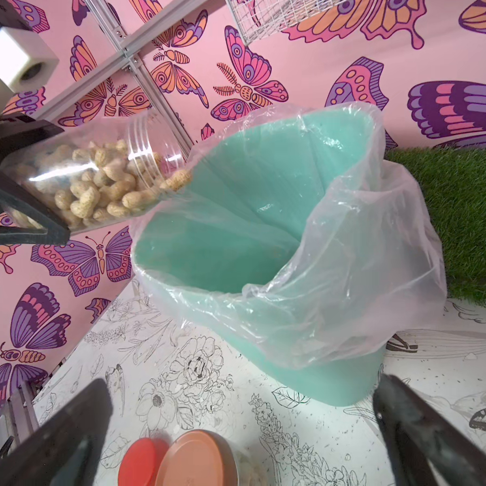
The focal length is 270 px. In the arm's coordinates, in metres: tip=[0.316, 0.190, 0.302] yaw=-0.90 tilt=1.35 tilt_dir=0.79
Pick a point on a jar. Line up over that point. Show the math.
Jar: pixel (99, 173)
Going straight down, the gripper lands: below the image
Gap right in the image ≈ -0.087 m
Gap up in the image ≈ 0.134 m
Image right, in the arm's axes = (cos(yaw), sin(yaw)) = (cos(-0.90), sin(-0.90)) = (0.622, -0.783)
Image up, in the arm's axes = (-sin(yaw), cos(yaw)) = (0.783, 0.622)
Move = gap right × image right + gap up × image up = -0.087 × (0.622, -0.783) + 0.134 × (0.783, 0.622) = (0.051, 0.151) m
Target = tip + move = (0.316, 0.190) + (0.051, 0.151) = (0.367, 0.341) m
Length of the move = √(0.051² + 0.151²) = 0.159 m
Already lined up (within 0.02 m)? 0.159 ≥ 0.02, so no
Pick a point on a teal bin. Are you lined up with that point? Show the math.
Teal bin: pixel (275, 254)
Going straight down, the gripper lands: below the image
Gap right in the image ≈ -0.041 m
Gap up in the image ≈ 0.251 m
Image right, in the arm's axes = (cos(yaw), sin(yaw)) = (cos(-0.90), sin(-0.90)) = (0.622, -0.783)
Image up, in the arm's axes = (-sin(yaw), cos(yaw)) = (0.783, 0.622)
Move = gap right × image right + gap up × image up = -0.041 × (0.622, -0.783) + 0.251 × (0.783, 0.622) = (0.171, 0.188) m
Target = tip + move = (0.316, 0.190) + (0.171, 0.188) = (0.487, 0.378) m
Length of the move = √(0.171² + 0.188²) = 0.254 m
Lined up (within 0.02 m)? 0.254 ≥ 0.02, so no
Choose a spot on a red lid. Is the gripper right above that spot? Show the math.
Red lid: pixel (140, 464)
Going straight down, the gripper lands: below the image
Gap right in the image ≈ -0.297 m
Gap up in the image ≈ 0.057 m
Image right, in the arm's axes = (cos(yaw), sin(yaw)) = (cos(-0.90), sin(-0.90)) = (0.622, -0.783)
Image up, in the arm's axes = (-sin(yaw), cos(yaw)) = (0.783, 0.622)
Move = gap right × image right + gap up × image up = -0.297 × (0.622, -0.783) + 0.057 × (0.783, 0.622) = (-0.140, 0.268) m
Target = tip + move = (0.316, 0.190) + (-0.140, 0.268) = (0.176, 0.458) m
Length of the move = √((-0.140)² + 0.268²) = 0.302 m
Lined up (within 0.02 m)? 0.302 ≥ 0.02, so no
